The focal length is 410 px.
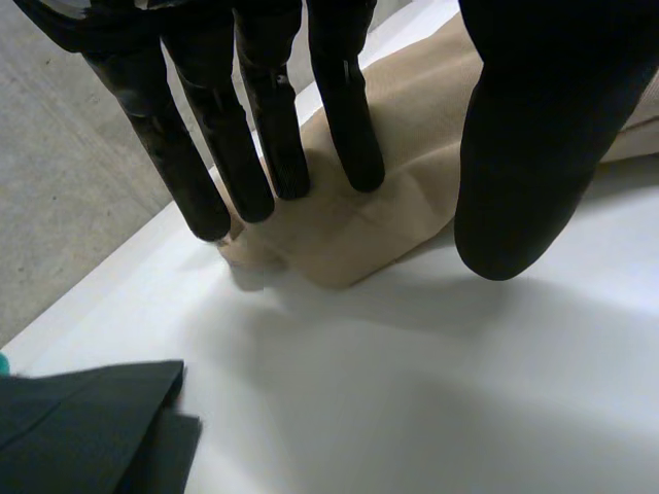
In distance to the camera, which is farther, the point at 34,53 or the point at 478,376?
the point at 34,53

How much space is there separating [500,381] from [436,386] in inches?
0.64

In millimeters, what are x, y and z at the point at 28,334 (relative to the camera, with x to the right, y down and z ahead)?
(-306, 86, 405)

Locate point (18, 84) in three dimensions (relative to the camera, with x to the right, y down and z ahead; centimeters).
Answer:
(-34.0, -18.0, 43.6)

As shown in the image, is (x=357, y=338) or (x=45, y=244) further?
(x=45, y=244)

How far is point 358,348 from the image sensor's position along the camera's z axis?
0.430ft

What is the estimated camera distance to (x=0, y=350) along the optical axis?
423 mm

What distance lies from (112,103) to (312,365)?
49.8 cm

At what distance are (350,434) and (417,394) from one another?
21 millimetres

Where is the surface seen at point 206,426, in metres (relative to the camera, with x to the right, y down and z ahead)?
(-0.043, 0.062, 0.140)

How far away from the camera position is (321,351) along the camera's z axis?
0.458 ft

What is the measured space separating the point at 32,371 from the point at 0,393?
0.626ft

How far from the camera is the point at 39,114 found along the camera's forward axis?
44.9 centimetres

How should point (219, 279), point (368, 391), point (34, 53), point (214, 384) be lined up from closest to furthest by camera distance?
1. point (368, 391)
2. point (214, 384)
3. point (219, 279)
4. point (34, 53)

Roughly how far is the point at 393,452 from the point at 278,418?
4.3 cm

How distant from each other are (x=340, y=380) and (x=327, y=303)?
4.0 centimetres

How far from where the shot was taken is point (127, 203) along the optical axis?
511 mm

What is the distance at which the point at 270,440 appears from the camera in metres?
0.121

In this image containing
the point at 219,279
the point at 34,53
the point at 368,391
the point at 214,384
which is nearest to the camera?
the point at 368,391

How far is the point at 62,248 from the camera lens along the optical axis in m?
0.467

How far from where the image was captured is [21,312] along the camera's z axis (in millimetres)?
444

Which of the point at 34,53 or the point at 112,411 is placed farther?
the point at 34,53

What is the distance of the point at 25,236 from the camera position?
444mm
